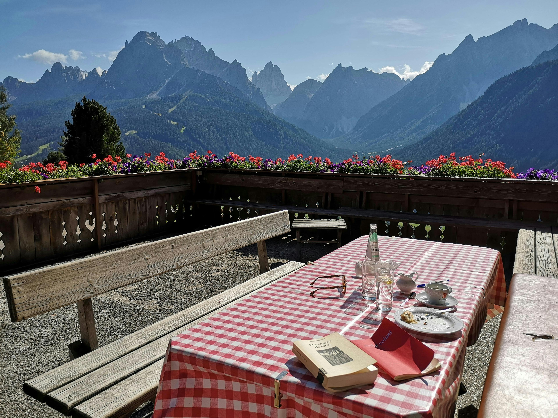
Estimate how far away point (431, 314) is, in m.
1.62
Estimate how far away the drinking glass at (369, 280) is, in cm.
184.2
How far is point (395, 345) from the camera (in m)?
1.28
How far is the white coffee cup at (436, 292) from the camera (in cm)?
174.1
